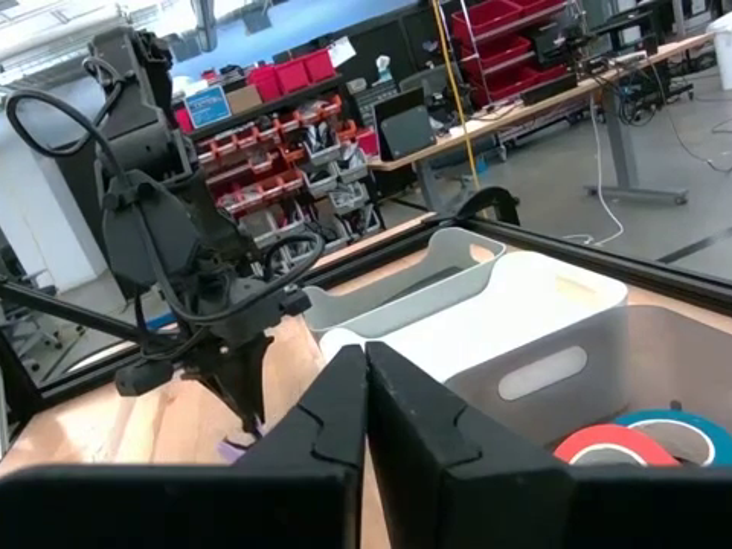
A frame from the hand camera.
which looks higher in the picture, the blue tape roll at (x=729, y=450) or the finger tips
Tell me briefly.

In the picture, the finger tips appear higher than the blue tape roll at (x=729, y=450).

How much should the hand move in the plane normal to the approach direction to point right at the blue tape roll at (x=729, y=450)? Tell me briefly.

You'd move 19.2 cm right and 10.7 cm down.

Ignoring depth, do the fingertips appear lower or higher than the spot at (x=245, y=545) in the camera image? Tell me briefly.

The fingertips are higher in the camera image.

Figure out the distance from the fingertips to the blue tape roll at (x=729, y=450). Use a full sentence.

The fingertips are 24.0 cm from the blue tape roll at (x=729, y=450).

